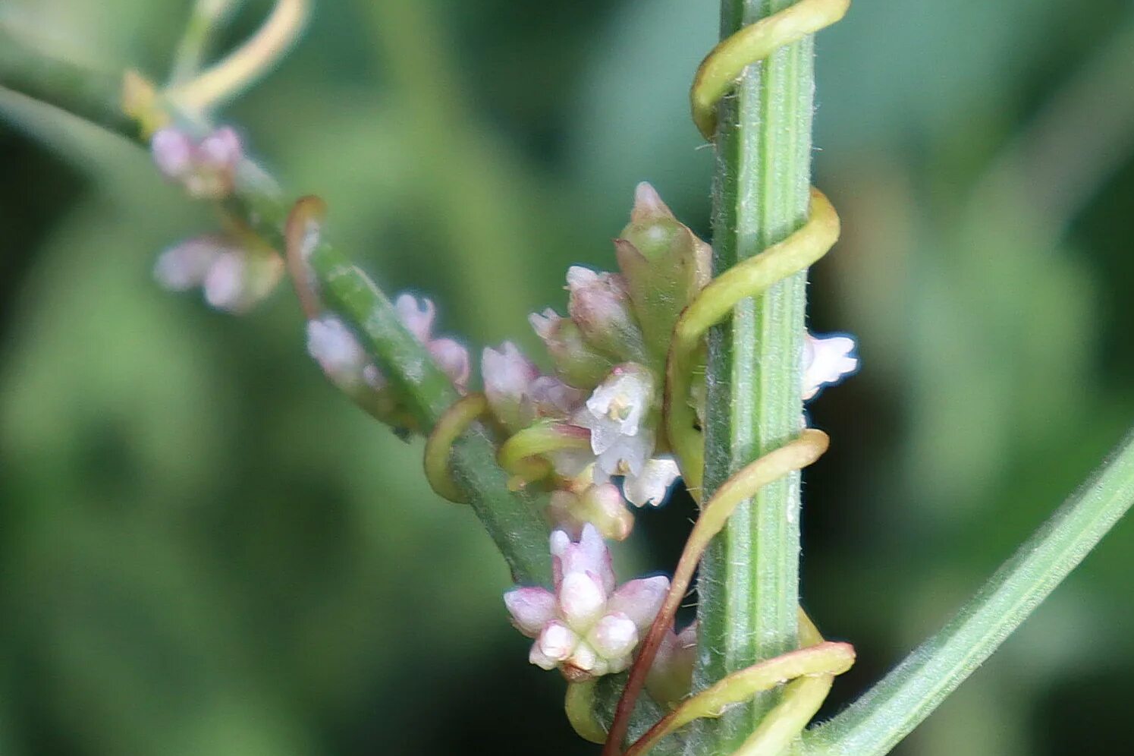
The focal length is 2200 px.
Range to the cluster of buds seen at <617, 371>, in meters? Its depth is about 0.109 m.
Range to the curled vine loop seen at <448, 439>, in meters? Its depth is about 0.118 m.
